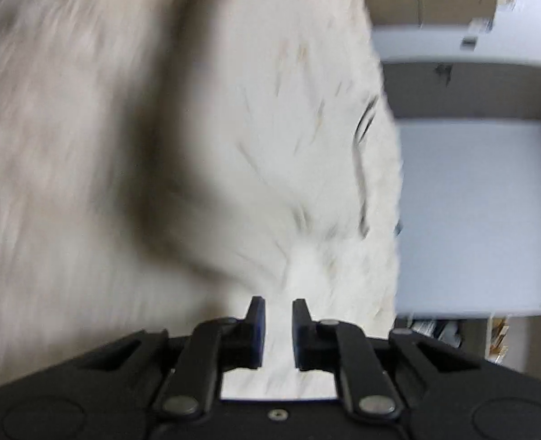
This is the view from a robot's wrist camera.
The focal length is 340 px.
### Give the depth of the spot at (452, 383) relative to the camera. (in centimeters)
The camera is 5.8 cm from the spot at (452, 383).

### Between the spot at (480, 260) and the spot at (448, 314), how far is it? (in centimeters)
About 50.7 cm, straight-line.

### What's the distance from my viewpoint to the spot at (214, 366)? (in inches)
2.9 in from the camera.

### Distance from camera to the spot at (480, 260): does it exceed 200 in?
Nope.

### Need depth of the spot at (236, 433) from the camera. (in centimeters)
The camera is 4.9 cm from the spot at (236, 433).

